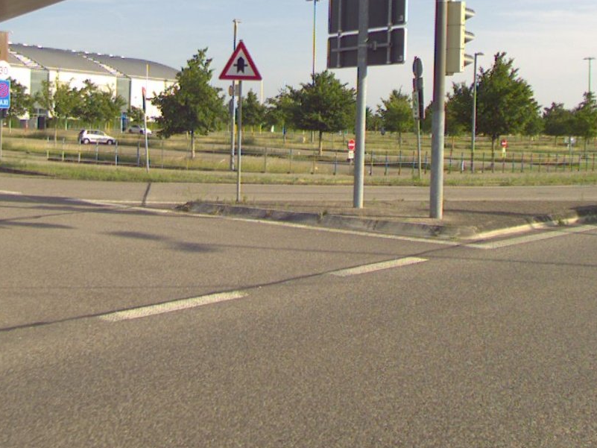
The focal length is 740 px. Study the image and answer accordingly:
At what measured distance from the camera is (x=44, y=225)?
11.0m

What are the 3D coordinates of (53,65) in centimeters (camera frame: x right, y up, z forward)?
(-1981, 1218, 5704)

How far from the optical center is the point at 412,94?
265 ft

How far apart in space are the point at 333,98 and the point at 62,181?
45109 mm

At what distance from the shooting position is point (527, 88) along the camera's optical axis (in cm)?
5594

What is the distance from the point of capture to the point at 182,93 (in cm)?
4799

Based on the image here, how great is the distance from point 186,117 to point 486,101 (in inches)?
869

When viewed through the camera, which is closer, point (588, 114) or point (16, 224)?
point (16, 224)

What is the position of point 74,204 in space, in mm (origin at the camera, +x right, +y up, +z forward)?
(-4319, 334, 13877)

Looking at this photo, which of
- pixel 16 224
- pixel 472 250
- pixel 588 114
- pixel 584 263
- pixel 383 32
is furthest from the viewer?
pixel 588 114

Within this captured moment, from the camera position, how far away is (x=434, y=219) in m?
11.9

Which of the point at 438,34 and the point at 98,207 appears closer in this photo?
the point at 438,34

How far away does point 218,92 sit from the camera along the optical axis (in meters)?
50.5

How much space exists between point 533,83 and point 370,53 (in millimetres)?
45546

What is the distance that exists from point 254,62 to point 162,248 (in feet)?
18.9

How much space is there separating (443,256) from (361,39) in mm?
5280

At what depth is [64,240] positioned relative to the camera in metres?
9.66

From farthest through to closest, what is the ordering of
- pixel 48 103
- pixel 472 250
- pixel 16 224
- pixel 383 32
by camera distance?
pixel 48 103 → pixel 383 32 → pixel 16 224 → pixel 472 250

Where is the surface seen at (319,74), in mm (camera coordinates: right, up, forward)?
(1792, 12543, 64786)

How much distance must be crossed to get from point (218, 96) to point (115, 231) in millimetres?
42199

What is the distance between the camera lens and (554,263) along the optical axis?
9.06m

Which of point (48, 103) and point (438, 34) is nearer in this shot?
point (438, 34)

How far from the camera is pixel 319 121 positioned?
6290 centimetres
